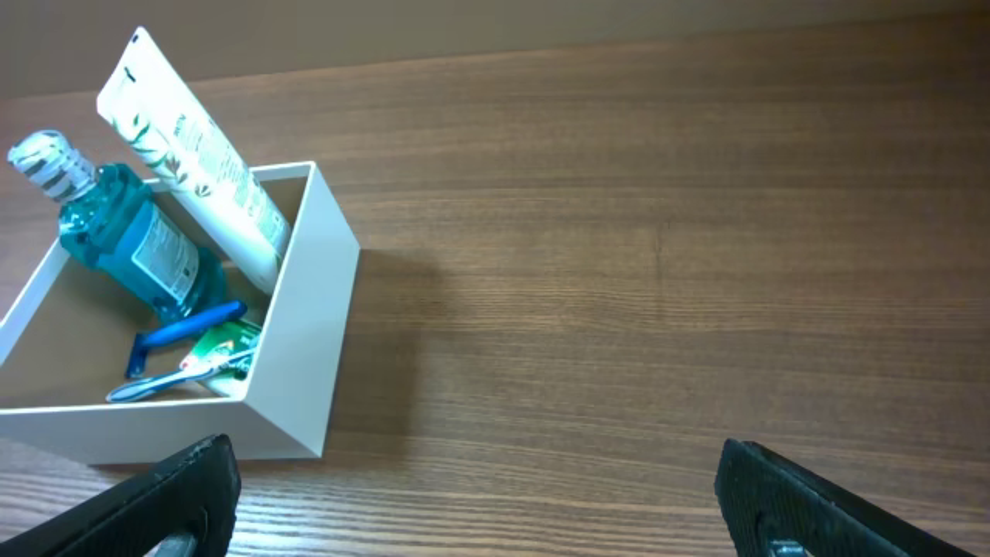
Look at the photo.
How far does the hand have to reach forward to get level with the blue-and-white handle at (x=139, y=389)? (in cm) 22.8
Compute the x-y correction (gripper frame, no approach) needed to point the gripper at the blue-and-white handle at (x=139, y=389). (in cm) 26.2 left and 15.8 down
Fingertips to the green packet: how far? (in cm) 34.2
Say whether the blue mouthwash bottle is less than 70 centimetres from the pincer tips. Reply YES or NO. YES.
